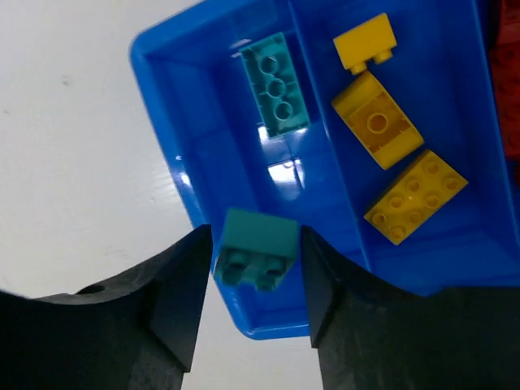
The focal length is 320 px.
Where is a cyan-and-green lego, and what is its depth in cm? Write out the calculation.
Position in the image: (268, 62)
Endpoints: (260, 40), (290, 130)
Size in the image = √((290 − 260)² + (130 − 40)²) = 95 px
Physical size ≈ 6.2 cm
Depth = focal length × physical size ÷ size in the image = 320 × 6.2 ÷ 95 = 20.9 cm
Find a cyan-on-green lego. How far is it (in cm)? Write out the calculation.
Position in the image: (258, 243)
Endpoints: (221, 244), (296, 259)
Size in the image = √((296 − 221)² + (259 − 244)²) = 76 px
Physical size ≈ 3.2 cm
Depth = focal length × physical size ÷ size in the image = 320 × 3.2 ÷ 76 = 13.5 cm
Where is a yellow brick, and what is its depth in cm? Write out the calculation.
Position in the image: (370, 40)
Endpoints: (358, 26), (376, 62)
Size in the image = √((376 − 358)² + (62 − 26)²) = 40 px
Physical size ≈ 2.4 cm
Depth = focal length × physical size ÷ size in the image = 320 × 2.4 ÷ 40 = 19.2 cm
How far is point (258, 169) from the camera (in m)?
0.261
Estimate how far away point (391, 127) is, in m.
0.208
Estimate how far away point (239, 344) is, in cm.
32.1
